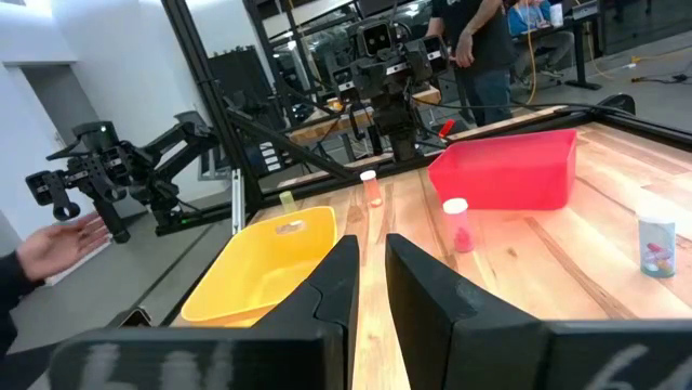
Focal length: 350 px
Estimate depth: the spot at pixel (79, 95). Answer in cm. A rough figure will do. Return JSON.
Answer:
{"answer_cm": 393}
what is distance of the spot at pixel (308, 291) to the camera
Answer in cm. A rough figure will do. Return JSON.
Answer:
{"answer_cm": 7}
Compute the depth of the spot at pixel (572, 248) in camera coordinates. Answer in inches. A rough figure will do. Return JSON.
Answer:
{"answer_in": 14}
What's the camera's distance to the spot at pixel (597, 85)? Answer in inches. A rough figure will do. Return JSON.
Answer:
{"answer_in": 143}
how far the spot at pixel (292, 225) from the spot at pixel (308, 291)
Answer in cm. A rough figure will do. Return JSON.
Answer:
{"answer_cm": 43}
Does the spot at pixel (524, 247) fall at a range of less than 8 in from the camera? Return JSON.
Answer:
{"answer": false}
